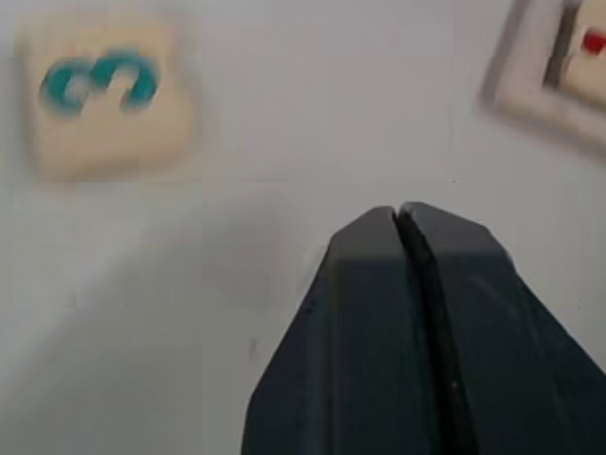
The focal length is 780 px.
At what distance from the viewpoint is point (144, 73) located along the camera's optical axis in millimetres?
149

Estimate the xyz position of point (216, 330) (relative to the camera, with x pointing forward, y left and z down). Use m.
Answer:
(0.129, 0.014, 0.017)

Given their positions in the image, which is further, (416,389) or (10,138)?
(10,138)

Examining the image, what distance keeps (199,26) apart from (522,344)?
11.5 cm

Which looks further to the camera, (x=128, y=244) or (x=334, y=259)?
(x=128, y=244)

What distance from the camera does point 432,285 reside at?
0.08 meters

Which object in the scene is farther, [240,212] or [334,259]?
[240,212]

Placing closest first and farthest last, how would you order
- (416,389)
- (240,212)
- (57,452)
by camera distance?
1. (416,389)
2. (57,452)
3. (240,212)

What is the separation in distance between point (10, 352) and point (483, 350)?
8.2cm

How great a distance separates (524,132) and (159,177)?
75 millimetres

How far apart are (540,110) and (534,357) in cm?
10.2

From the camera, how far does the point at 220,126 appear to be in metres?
0.15

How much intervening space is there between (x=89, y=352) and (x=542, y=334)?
0.08 meters

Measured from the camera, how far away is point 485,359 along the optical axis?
6.9 cm

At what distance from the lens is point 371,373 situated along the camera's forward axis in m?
0.07

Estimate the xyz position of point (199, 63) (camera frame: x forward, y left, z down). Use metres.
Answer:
(0.158, 0.022, -0.034)

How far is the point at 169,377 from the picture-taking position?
12.4 cm

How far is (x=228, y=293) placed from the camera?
0.435ft

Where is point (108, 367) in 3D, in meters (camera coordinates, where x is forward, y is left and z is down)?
(0.124, 0.030, 0.022)

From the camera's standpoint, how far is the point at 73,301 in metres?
0.13

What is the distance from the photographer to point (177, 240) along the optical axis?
0.14 m

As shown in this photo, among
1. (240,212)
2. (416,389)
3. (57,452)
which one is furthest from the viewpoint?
(240,212)
